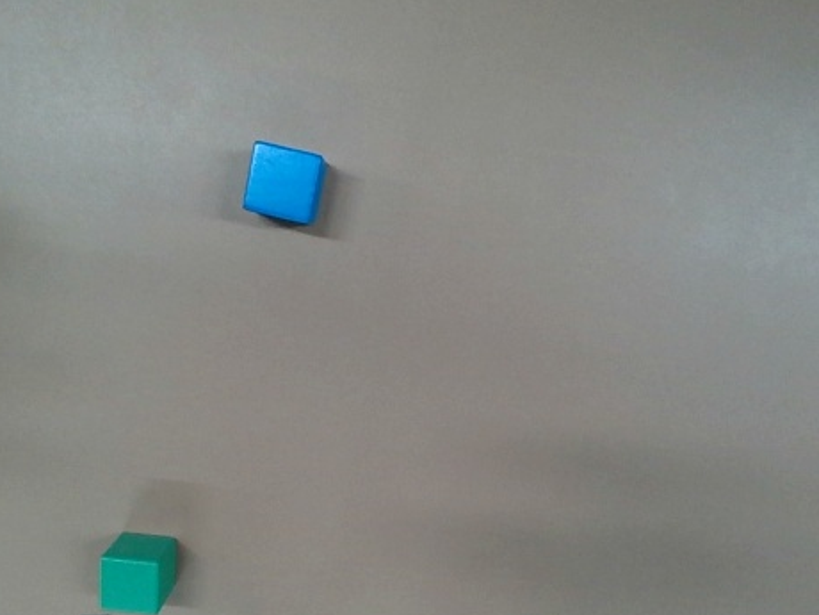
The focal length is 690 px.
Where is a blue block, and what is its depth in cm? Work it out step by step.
Location: (287, 175)
Edges: (247, 176), (320, 190)
Size in pixels = √((320 − 247)² + (190 − 176)²) = 74 px
Actual size ≈ 5.4 cm
Depth = focal length × actual size ÷ size in pixels = 690 × 5.4 ÷ 74 = 50.4 cm
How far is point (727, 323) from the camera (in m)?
0.564
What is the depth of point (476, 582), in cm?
61.4
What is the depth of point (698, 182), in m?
0.541
